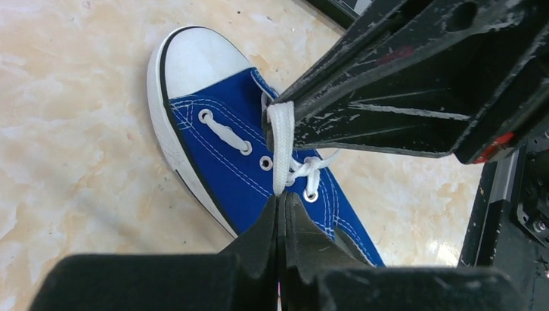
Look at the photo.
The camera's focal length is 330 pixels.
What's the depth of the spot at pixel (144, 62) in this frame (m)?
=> About 0.254 m
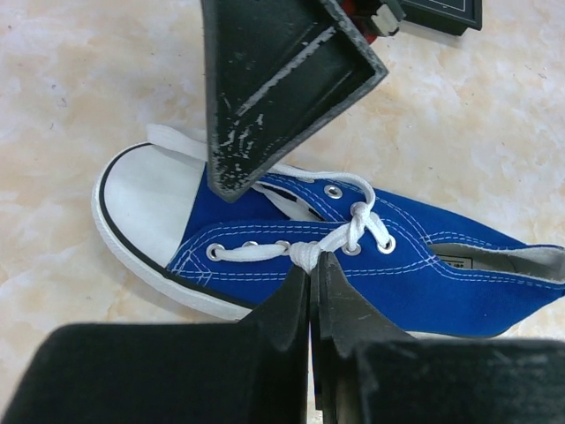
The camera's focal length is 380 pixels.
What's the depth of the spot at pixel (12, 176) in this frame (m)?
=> About 0.237 m
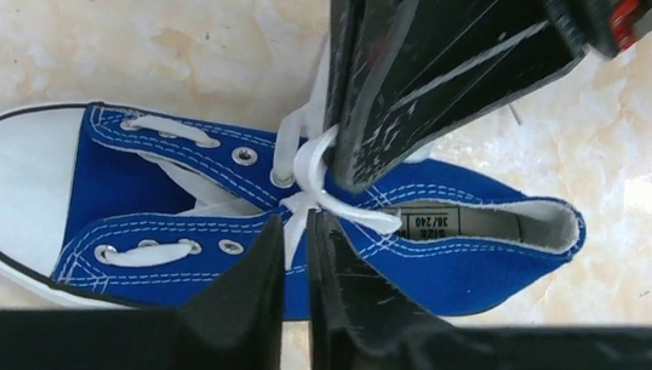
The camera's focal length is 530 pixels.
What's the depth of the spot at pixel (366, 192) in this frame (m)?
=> About 0.201 m
